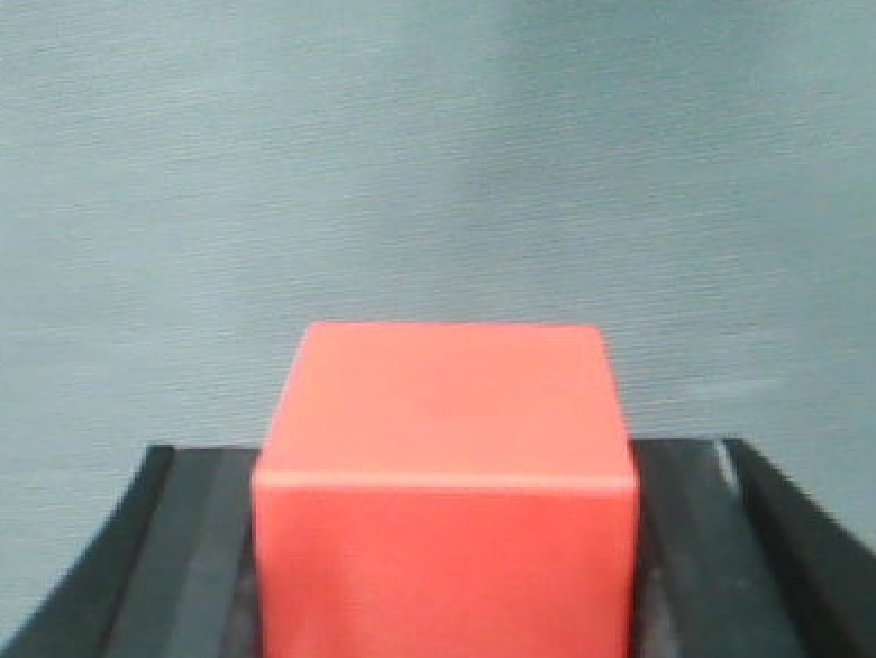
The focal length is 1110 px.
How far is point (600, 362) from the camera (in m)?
0.12
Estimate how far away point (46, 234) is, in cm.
29.7
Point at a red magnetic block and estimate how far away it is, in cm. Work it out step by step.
Location: (445, 479)
Edges: (257, 549), (632, 557)
Span in the image = √((632 − 257)² + (557 − 549)²) = 375 px
Physical span ≈ 3.2 cm
Depth = focal length × physical span / span in the image = 1110 × 3.2 / 375 = 9.5 cm
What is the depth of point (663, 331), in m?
0.27
